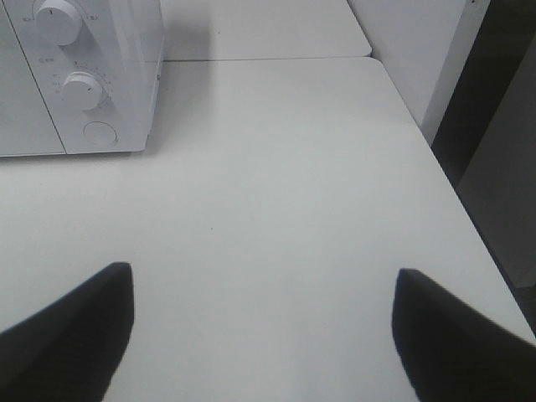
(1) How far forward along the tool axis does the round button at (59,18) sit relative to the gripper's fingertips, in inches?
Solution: 12.0 inches.
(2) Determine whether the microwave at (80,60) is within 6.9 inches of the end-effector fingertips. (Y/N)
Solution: N.
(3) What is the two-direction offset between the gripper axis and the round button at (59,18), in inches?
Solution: 7.1 inches to the left; 3.0 inches up.
